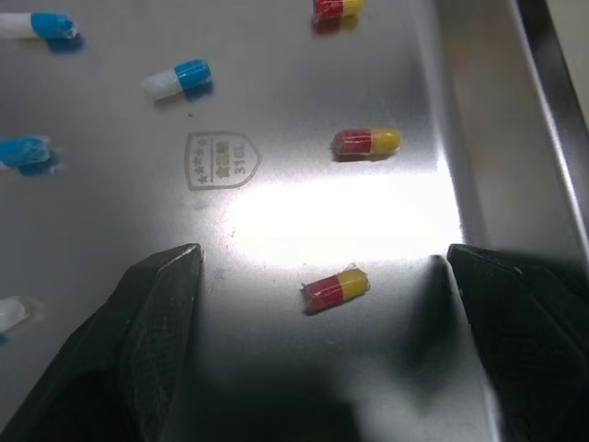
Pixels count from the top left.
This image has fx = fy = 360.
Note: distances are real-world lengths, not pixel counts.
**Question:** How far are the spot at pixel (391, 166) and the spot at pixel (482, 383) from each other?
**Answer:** 2.6 in

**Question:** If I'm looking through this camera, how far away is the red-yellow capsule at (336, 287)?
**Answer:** 3.8 in

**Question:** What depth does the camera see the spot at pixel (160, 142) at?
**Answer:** 4.5 in

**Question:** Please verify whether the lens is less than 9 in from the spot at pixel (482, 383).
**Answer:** Yes

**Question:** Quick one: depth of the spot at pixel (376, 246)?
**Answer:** 4.2 in

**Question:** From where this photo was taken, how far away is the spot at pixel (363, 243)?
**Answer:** 4.2 in

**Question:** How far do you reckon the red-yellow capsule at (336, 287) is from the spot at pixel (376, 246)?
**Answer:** 0.8 in

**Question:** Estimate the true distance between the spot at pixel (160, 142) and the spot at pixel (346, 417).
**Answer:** 3.8 in

